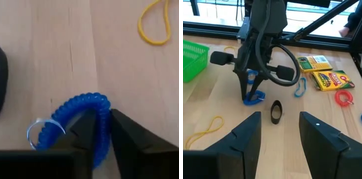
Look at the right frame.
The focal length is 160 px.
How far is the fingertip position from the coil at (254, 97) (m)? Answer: 0.289 m
